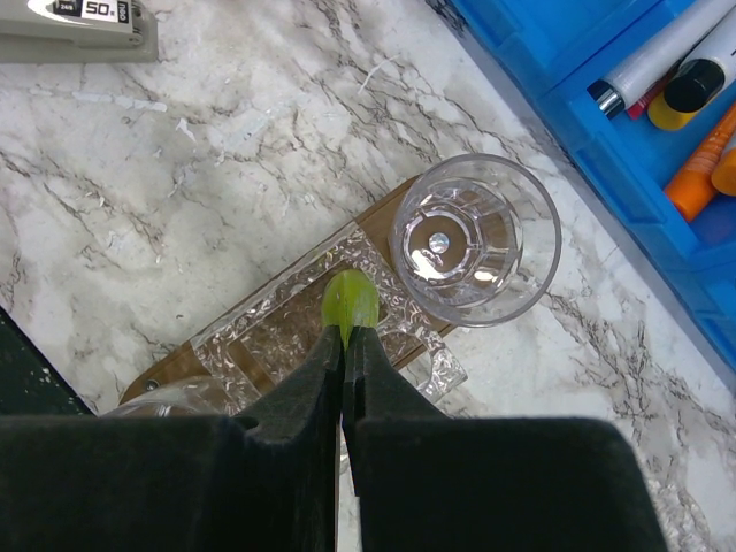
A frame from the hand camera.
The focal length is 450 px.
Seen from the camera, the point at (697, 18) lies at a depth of 11.4 inches.
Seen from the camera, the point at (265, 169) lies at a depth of 12.6 inches.
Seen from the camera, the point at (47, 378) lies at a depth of 12.4 inches.
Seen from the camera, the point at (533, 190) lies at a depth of 8.7 inches.
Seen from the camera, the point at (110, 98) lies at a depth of 12.1 inches.
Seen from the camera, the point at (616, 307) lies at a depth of 13.7 inches.
